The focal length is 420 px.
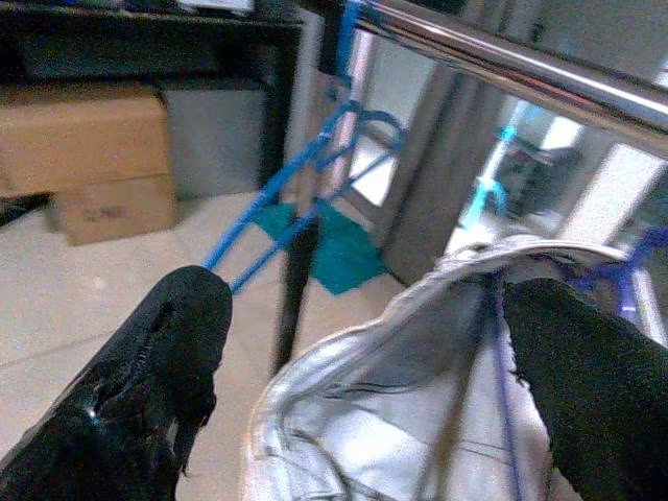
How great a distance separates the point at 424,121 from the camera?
3.501 ft

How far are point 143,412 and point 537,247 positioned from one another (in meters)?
0.175

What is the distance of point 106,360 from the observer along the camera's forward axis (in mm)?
64

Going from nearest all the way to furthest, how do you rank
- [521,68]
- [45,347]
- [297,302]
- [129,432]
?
1. [129,432]
2. [521,68]
3. [297,302]
4. [45,347]

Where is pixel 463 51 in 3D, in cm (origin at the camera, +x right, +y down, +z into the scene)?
(5.6, -8.8, 18.7)

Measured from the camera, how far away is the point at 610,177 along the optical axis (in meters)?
0.601

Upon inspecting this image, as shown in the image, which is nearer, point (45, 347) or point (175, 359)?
point (175, 359)

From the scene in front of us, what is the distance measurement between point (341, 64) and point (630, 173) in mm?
511

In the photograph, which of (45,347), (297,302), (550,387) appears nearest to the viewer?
(550,387)

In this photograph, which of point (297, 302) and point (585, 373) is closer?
point (585, 373)

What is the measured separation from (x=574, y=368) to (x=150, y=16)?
4.019ft

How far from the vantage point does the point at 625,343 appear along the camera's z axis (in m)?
0.070

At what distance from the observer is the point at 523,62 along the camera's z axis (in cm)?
16.7

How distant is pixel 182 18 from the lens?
1.057 metres

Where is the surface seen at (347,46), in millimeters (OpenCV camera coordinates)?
(6, -120, 247)

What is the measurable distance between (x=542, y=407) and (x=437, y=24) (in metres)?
0.176

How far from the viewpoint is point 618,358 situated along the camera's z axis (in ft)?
0.225

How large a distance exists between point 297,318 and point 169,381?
0.315m

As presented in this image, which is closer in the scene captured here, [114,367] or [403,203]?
[114,367]

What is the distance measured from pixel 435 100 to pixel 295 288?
82.8 centimetres

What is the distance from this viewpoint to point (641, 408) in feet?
0.208

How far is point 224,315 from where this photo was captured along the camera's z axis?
9.7 centimetres

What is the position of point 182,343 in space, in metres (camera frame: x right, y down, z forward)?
(-0.027, 0.017, 0.075)
